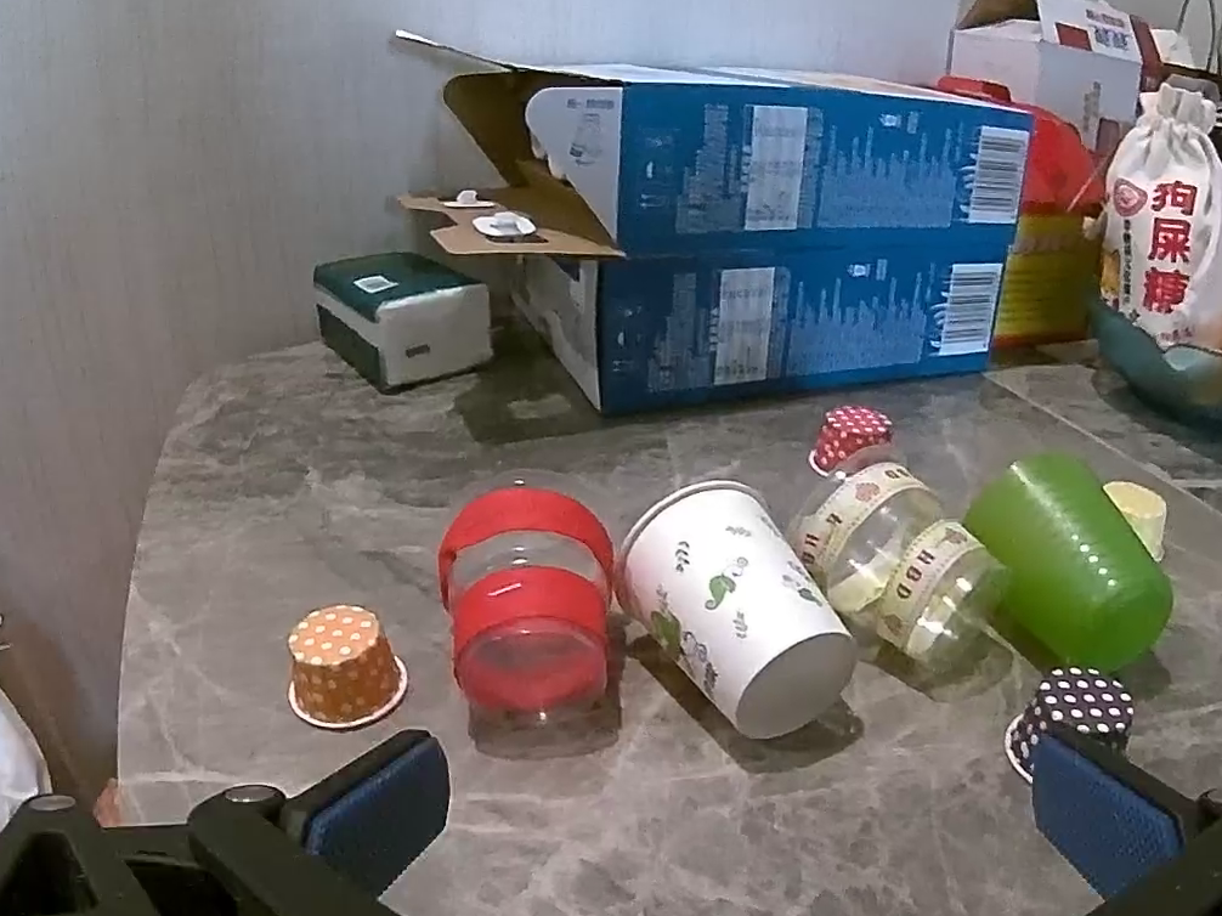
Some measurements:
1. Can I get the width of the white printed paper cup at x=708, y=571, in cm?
5.9 centimeters
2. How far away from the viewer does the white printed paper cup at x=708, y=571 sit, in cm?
32.5 centimeters
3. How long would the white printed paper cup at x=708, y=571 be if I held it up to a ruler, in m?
0.099 meters
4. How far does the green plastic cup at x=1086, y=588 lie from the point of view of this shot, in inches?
13.6 inches
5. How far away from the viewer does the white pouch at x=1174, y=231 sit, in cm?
55.0 centimeters
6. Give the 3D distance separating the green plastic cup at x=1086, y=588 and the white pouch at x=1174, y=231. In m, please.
0.348 meters
